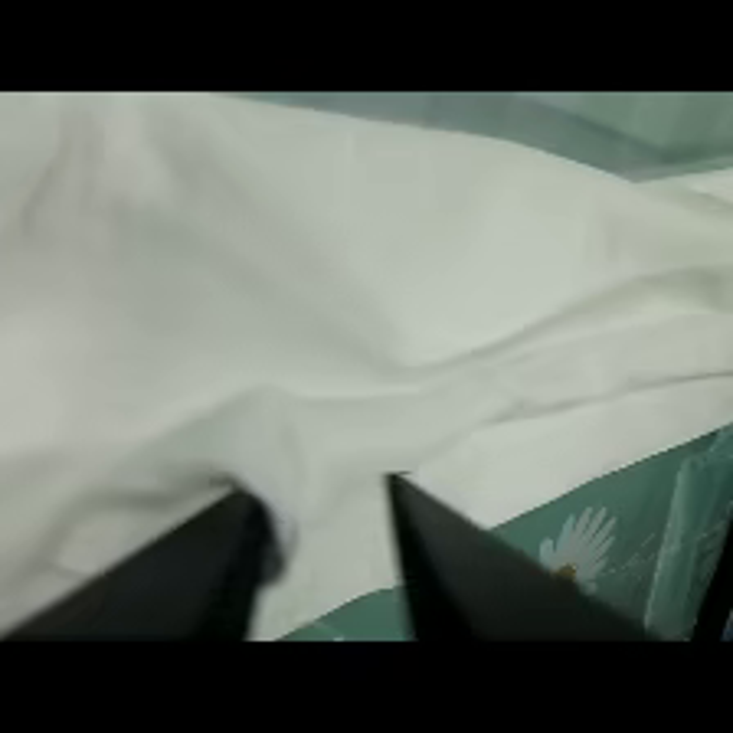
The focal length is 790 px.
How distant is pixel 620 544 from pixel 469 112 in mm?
356

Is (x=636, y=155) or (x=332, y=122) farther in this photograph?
(x=636, y=155)

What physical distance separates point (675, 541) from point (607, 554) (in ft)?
0.364

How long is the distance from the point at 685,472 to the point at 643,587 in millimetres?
101

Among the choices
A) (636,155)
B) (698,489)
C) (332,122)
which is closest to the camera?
(332,122)

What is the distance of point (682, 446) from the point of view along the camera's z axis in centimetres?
51.3

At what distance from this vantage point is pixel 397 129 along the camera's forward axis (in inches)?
9.45

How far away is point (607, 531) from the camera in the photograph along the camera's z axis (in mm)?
494

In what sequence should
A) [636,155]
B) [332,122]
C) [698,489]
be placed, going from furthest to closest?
[698,489], [636,155], [332,122]

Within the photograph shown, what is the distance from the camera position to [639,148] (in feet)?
1.088

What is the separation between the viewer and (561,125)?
29.2 cm

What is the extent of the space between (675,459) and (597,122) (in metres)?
0.288

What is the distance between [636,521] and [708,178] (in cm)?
23.9

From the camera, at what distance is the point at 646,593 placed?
0.594 meters

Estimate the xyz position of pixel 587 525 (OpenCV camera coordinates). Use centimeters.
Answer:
(14.7, 8.7, 47.0)

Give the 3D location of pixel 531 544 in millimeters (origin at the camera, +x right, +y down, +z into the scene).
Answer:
(104, 91, 430)

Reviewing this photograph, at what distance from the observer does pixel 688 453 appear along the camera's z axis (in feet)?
1.730

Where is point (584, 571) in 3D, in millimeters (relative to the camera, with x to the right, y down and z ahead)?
(153, 121, 497)

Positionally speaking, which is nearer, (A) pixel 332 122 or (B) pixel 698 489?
(A) pixel 332 122

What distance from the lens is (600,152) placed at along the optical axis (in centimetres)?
31.4

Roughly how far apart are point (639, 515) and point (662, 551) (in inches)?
3.12

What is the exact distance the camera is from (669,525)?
0.565 metres
